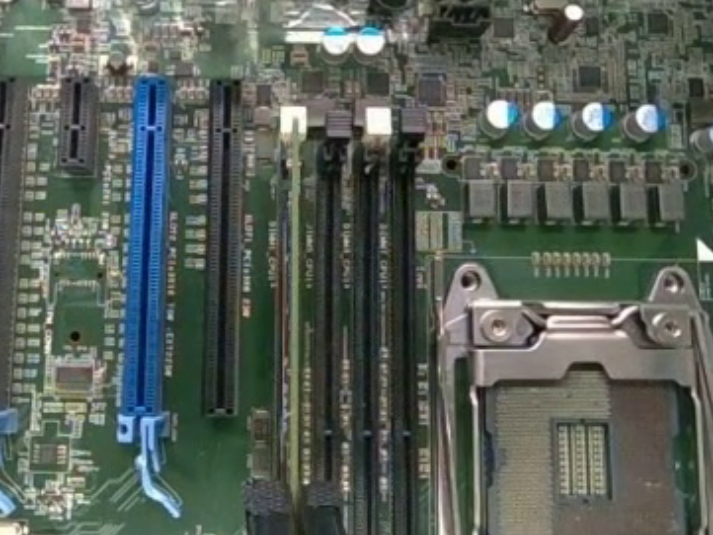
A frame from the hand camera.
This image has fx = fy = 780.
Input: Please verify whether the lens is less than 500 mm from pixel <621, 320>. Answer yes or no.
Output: yes
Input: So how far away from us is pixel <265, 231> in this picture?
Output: roughly 216 mm
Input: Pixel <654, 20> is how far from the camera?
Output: roughly 237 mm
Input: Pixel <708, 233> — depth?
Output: roughly 233 mm
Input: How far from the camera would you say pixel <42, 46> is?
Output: roughly 213 mm
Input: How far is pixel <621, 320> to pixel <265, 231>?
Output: roughly 99 mm
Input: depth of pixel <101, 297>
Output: roughly 208 mm
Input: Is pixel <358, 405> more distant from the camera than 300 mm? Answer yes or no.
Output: no
